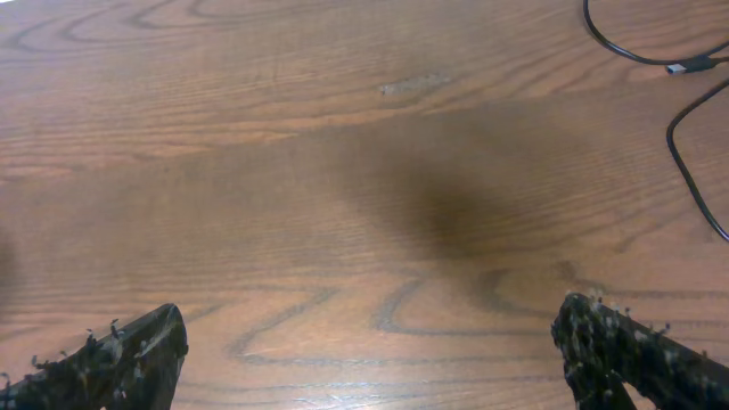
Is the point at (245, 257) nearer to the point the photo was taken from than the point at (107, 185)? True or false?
true
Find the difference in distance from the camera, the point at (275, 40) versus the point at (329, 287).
It's 132 millimeters deeper.
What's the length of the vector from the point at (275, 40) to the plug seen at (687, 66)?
~476 millimeters
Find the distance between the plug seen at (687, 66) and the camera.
It's about 390 millimeters away.
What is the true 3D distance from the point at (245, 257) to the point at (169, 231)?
They're about 97 millimeters apart.
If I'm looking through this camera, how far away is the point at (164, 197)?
I'd say 417 millimeters.
